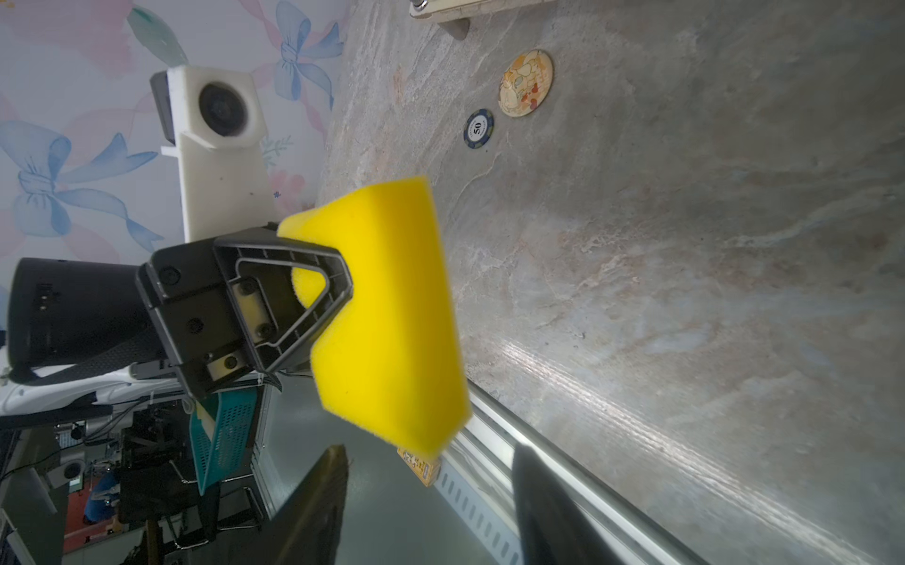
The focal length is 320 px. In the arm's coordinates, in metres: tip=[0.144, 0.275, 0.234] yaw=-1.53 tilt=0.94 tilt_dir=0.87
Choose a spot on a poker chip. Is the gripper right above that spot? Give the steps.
Poker chip: pixel (479, 126)
Where the gripper would land: (624, 373)
Offset right in the picture ≈ -0.124 m
Offset up in the picture ≈ 0.243 m
Picture right, in the arm's axes = (cos(yaw), sin(yaw)) = (cos(-1.53), sin(-1.53)) = (0.041, -0.999)
Picture up, in the arm's axes = (-sin(yaw), cos(yaw)) = (0.999, 0.041)
Move = offset right · picture right + offset up · picture up = -0.124 · (0.041, -0.999) + 0.243 · (0.999, 0.041) = (0.238, 0.134) m
Goal = tip + move = (0.144, 0.275) + (0.238, 0.134) = (0.382, 0.409) m
Distance to move = √(0.238² + 0.134²) = 0.273 m
Lined up (within 0.02 m)? 0.273 ≥ 0.02, so no
